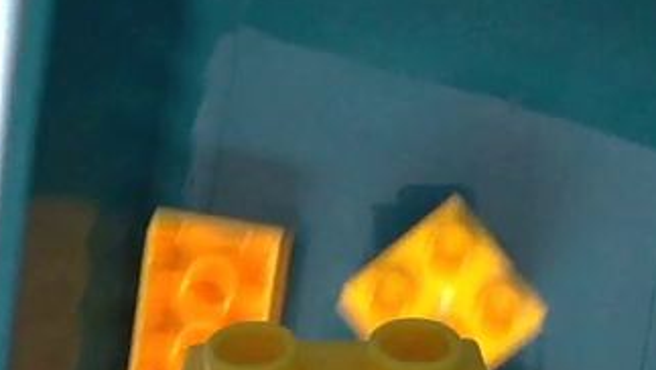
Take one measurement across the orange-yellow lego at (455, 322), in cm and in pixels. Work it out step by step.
True size ≈ 3.3 cm
Edges: (392, 244), (493, 369)
Size in pixels = √((493 - 392)² + (369 - 244)²) = 161 px
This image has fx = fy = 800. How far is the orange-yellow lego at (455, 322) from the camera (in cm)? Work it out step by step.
Depth = focal length · true size / size in pixels = 800 · 3.3 / 161 = 16.4 cm
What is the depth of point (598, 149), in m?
0.199
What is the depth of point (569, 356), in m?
0.203
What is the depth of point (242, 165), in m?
0.210
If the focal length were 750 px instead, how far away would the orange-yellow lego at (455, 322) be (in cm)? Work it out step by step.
Depth = focal length · true size / size in pixels = 750 · 3.3 / 161 = 15.4 cm
